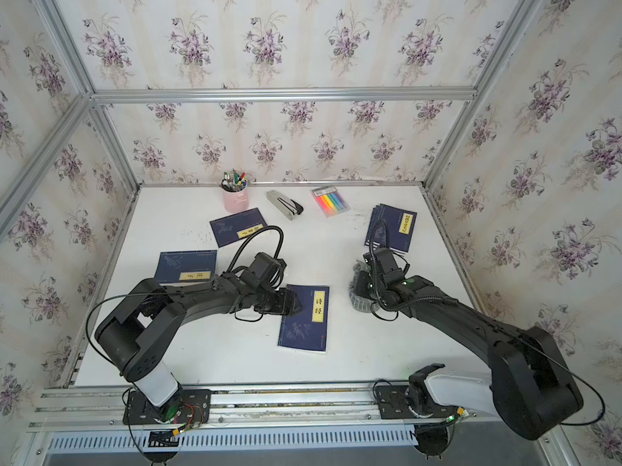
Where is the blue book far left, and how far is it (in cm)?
(177, 267), 98.4 cm
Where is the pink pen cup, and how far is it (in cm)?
(235, 203), 108.1 cm
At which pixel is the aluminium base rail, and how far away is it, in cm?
(354, 404), 76.4 cm
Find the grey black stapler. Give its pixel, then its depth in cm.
(289, 211), 111.9 cm
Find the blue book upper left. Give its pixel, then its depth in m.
(229, 229), 1.086 m
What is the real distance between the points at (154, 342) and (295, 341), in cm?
48.3
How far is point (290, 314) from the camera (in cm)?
77.6
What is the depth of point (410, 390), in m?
0.680
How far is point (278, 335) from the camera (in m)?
0.858
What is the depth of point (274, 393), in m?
0.777
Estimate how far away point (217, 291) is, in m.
0.593
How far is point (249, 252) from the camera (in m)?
0.738
